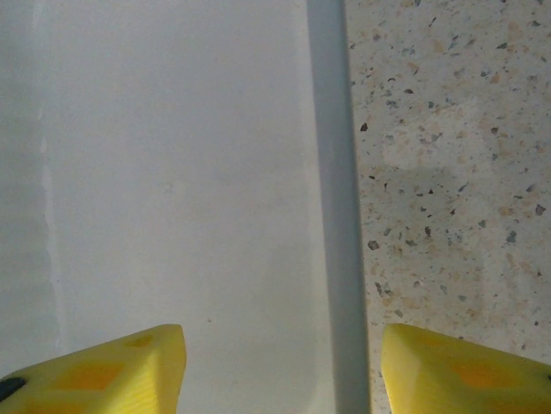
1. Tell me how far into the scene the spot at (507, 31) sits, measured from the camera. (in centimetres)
10.4 centimetres
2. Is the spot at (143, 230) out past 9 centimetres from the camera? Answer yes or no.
yes
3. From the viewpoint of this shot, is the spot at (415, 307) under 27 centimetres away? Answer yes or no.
yes
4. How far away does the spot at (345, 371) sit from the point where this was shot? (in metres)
0.124 metres
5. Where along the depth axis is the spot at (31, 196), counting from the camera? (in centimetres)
17.2 centimetres
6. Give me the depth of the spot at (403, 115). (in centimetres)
11.4 centimetres
